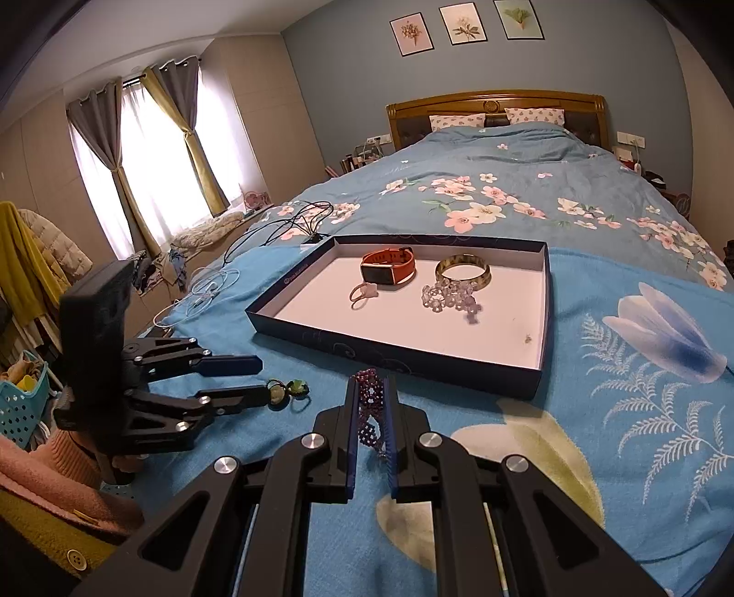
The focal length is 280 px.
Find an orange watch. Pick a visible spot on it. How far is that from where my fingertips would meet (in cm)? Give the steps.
Where the fingertips would meet: at (370, 395), depth ≈ 12.9 cm
Orange watch: at (388, 266), depth ≈ 30.4 cm
Forward = object depth − fingertip depth = 30.4 − 12.9 = 17.5 cm
Right of the fingertips ≈ 2.1 cm
Down from the fingertips ≈ -9.3 cm
Total distance = √(forward² + right² + down²) = √(17.5² + 2.1² + (-9.3)²) = 19.9 cm
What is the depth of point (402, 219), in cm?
60.0
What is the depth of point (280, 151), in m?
2.26
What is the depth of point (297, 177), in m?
2.51
